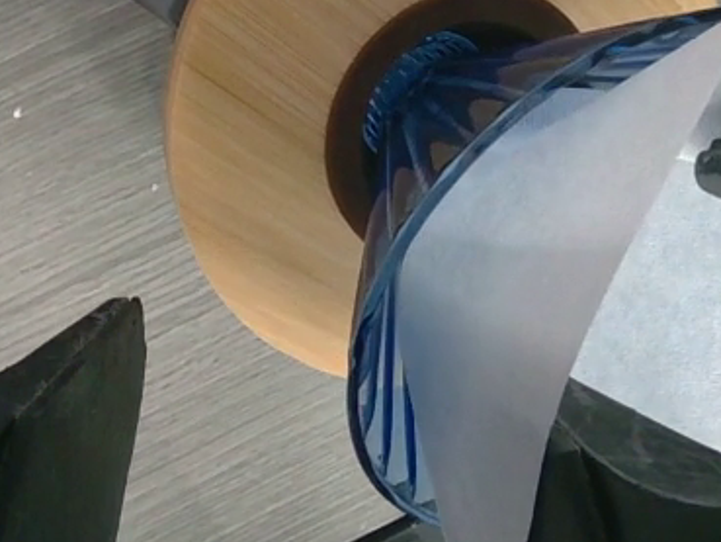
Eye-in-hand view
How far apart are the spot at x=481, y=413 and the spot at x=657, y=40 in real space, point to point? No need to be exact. ~2 inches
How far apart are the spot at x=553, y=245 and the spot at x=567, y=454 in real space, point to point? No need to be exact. ~1 inch
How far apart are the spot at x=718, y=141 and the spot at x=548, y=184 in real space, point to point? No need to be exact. ~2 inches
